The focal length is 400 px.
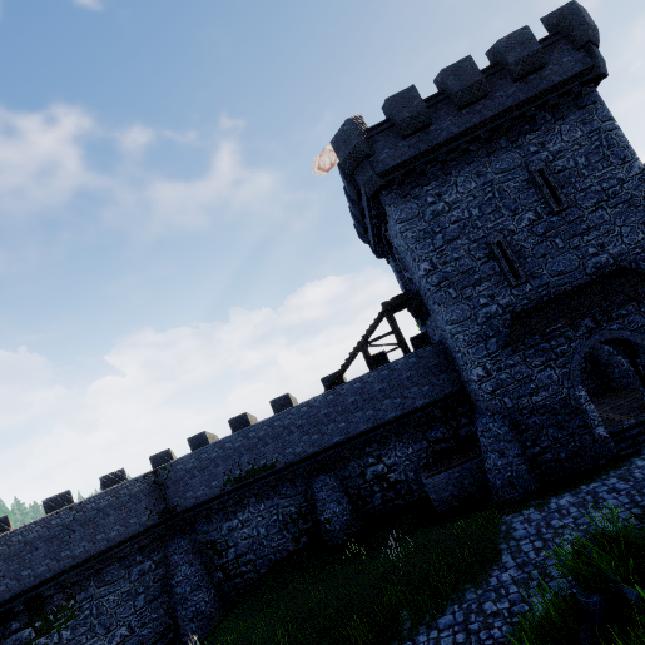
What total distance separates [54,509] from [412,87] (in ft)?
91.6

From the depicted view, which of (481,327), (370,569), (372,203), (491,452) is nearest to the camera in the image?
(370,569)

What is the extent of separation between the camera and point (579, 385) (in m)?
15.4

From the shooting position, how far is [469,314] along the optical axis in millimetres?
16564

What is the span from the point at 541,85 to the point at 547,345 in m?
10.8

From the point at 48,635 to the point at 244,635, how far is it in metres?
9.98

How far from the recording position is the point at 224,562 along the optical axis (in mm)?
20517

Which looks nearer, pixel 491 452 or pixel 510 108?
pixel 491 452

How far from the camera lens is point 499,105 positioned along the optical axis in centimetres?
1702

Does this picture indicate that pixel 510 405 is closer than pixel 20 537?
Yes

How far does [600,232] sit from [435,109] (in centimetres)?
855

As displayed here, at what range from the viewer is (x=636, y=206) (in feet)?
52.4

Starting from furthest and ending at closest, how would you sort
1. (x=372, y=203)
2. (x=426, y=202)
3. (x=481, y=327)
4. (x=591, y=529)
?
(x=372, y=203) > (x=426, y=202) > (x=481, y=327) > (x=591, y=529)

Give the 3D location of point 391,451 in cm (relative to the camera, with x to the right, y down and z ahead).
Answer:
(348, 650, 1980)

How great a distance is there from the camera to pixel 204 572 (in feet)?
65.9

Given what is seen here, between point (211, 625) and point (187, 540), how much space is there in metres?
4.03

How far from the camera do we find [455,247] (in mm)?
17044

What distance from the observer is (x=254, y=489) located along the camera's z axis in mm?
20391

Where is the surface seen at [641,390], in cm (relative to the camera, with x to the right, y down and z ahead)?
(1364, 291, 1667)

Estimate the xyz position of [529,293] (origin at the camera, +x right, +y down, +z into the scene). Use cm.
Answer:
(847, -115, 1624)

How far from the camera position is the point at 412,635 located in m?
9.32

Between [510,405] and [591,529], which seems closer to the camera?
[591,529]

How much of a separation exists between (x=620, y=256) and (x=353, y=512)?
16.1 metres
